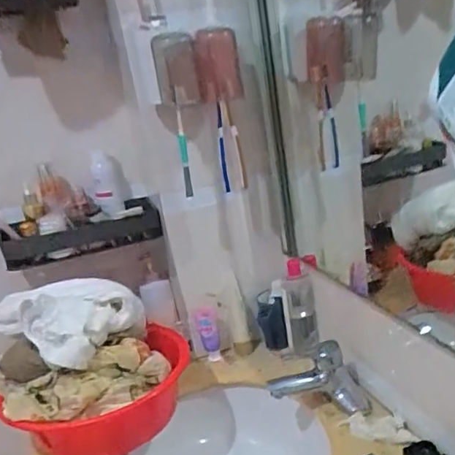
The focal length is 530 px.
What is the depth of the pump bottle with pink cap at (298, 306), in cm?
107.3
